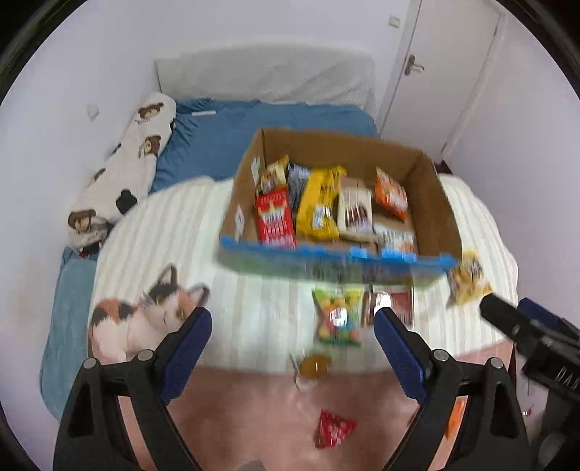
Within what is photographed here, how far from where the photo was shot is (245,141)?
1068 millimetres

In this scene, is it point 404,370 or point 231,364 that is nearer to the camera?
point 404,370

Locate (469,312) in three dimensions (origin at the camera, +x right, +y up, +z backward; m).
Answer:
(0.296, -0.108, -0.270)

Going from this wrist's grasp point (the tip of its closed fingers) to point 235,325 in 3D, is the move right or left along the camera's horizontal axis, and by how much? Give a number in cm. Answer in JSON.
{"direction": "left", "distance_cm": 8.2}

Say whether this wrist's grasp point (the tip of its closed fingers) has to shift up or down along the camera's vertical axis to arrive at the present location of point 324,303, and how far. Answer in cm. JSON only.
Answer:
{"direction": "down", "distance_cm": 4.6}

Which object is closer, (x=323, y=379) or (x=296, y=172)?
(x=323, y=379)

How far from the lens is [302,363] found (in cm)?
27.3

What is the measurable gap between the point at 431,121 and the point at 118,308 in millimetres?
2520

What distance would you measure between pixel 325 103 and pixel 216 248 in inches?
64.98

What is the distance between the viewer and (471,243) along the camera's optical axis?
34.4cm

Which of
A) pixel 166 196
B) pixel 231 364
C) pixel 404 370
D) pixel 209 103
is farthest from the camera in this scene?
pixel 209 103

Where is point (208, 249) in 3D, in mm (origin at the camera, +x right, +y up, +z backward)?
(-133, -2, -329)

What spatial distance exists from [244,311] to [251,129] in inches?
46.00

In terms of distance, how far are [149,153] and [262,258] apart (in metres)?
0.923

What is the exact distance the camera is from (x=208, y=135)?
1045mm

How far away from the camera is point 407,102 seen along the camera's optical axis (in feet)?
4.871

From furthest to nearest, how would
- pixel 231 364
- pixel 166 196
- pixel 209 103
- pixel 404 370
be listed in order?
pixel 209 103
pixel 166 196
pixel 231 364
pixel 404 370

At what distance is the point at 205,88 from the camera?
113.2 cm

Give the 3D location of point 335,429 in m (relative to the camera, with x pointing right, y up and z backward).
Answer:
(0.058, -0.251, -0.225)

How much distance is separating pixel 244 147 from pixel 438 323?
1101 millimetres

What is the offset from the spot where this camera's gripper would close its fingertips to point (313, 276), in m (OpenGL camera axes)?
(0.027, -0.005, -0.175)

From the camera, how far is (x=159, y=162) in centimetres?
87.0

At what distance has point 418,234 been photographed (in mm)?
358

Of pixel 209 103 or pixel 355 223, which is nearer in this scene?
pixel 355 223

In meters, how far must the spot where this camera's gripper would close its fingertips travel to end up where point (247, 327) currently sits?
0.186

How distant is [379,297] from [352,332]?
68mm

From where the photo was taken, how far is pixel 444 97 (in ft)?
4.344
